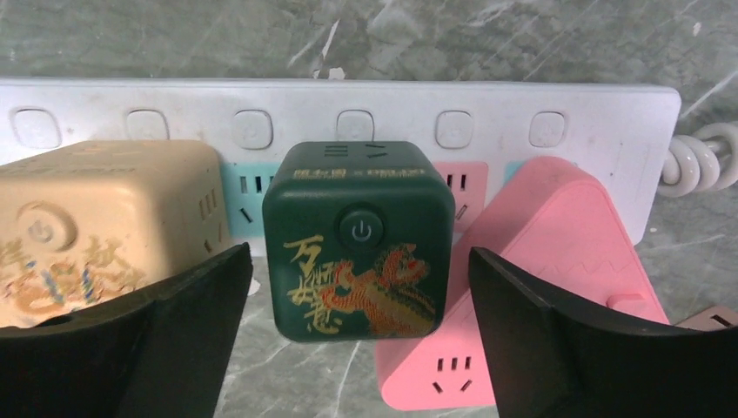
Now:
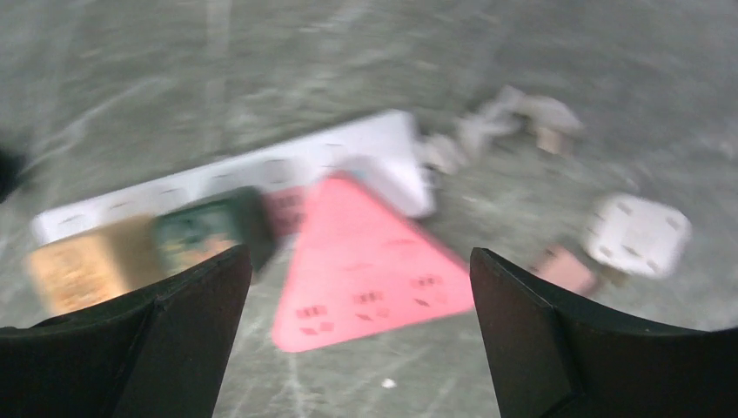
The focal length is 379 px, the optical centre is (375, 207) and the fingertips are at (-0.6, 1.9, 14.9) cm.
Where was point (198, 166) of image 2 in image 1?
[310, 81]
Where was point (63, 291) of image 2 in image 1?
[29, 285]
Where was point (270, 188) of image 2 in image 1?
[436, 154]
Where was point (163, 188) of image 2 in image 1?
[236, 103]
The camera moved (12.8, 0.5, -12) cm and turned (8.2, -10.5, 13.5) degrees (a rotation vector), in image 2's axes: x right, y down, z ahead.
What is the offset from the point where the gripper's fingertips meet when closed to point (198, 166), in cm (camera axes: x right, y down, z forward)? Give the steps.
Match in image 1: (310, 81)
Lens distortion: small
With the camera's turn undone = (310, 81) rotated by (-8.2, 10.5, -13.5) degrees = (361, 150)
Disparity in x = 361 - 198 = 163 px
Pixels from centre = 361 - 375 = -14 px
Depth = (focal length * move right - pixels from centre * move ahead) / disparity = (379 * 12.8 - (-14) * (-12)) / 163 = (4851.2 - 168) / 163 = 4683.2 / 163 = 28.7 cm
Right of the camera = (x - centre x) * depth / focal length = (198 - 375) * 28.7 / 379 = -13.4 cm
Down from the camera = (y - centre y) * depth / focal length = (166 - 207) * 28.7 / 379 = -3.1 cm
Offset = (right, down, depth) - fingertips = (-13.4, -3.1, 28.7) - (-0.6, 1.9, 14.9) = (-12.8, -5.0, 13.8) cm
Between the fingers? no
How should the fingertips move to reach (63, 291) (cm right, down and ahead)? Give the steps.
Match in image 1: (29, 285)
Lens distortion: small
With the camera's turn undone = (29, 285) rotated by (-8.2, 10.5, -13.5) degrees = (155, 395)
Disparity in y = 395 - 291 = 104 px
Pixels from centre = 395 - 207 = 188 px
Depth = (focal length * move down - pixels from centre * move ahead) / disparity = (379 * 0.5 - 188 * (-12)) / 104 = (189.5 - (-2256)) / 104 = 2445.5 / 104 = 23.5 cm
Right of the camera: about -19.7 cm
Down from the camera: about 5.3 cm
Offset = (right, down, depth) - fingertips = (-19.7, 5.3, 23.5) - (-0.6, 1.9, 14.9) = (-19.1, 3.4, 8.6) cm
Between the fingers? no
